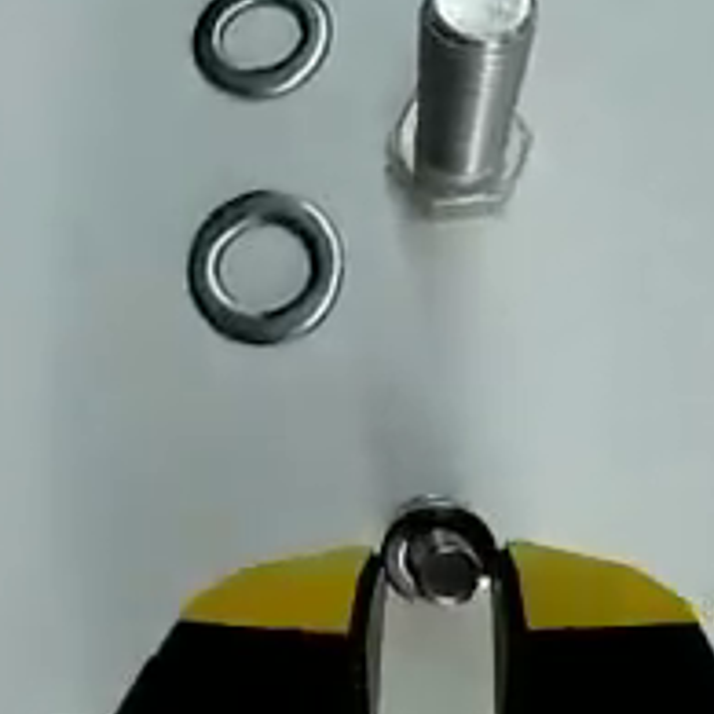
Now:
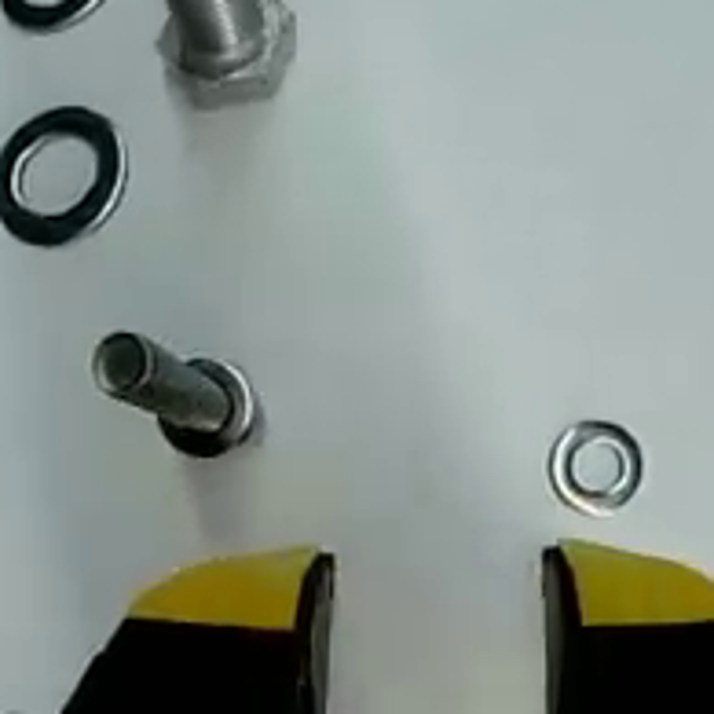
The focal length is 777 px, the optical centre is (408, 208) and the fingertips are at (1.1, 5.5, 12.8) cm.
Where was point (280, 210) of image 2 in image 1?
[496, 329]
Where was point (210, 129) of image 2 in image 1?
[432, 243]
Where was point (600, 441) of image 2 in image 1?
out of view
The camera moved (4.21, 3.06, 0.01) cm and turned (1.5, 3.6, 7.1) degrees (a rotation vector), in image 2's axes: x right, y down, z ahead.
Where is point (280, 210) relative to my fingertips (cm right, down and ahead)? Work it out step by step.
In image 1: (496, 329)
Lens distortion: small
Corrected for the turn = (496, 329) rotated by (-1.5, -3.6, -7.1) degrees = (463, 340)
Shift in x = 463 - 280 = 183 px
Pixels from centre = 463 - 408 = 55 px
Depth = (focal length * move right - pixels from centre * move ahead) / shift = (777 * 4.21 - 55 * 0.01) / 183 = (3271.17 - 0.55) / 183 = 3270.62 / 183 = 17.9 cm
Right of the camera = (x - centre x) * depth / focal length = (280 - 408) * 17.9 / 777 = -2.9 cm
Down from the camera = (y - centre y) * depth / focal length = (210 - 208) * 17.9 / 777 = 0.0 cm
From the fingertips = (right, down, depth) - fingertips = (-2.9, 0.0, 17.9) - (1.1, 5.5, 12.8) = (-4.0, -5.5, 5.1) cm
If I closed now, would that point be between the fingertips? no
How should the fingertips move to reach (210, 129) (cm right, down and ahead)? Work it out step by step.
In image 1: (432, 243)
Lens distortion: small
Corrected for the turn = (432, 243) rotated by (-1.5, -3.6, -7.1) degrees = (389, 263)
Shift in x = 389 - 210 = 179 px
Pixels from centre = 389 - 408 = -19 px
Depth = (focal length * move right - pixels from centre * move ahead) / shift = (777 * 4.21 - (-19) * 0.01) / 179 = (3271.17 - (-0.19)) / 179 = 3271.36 / 179 = 18.3 cm
Right of the camera = (x - centre x) * depth / focal length = (210 - 408) * 18.3 / 777 = -4.7 cm
Down from the camera = (y - centre y) * depth / focal length = (129 - 208) * 18.3 / 777 = -1.9 cm
From the fingertips = (right, down, depth) - fingertips = (-4.7, -1.9, 18.3) - (1.1, 5.5, 12.8) = (-5.8, -7.4, 5.5) cm
If I closed now, would that point be between the fingertips? no
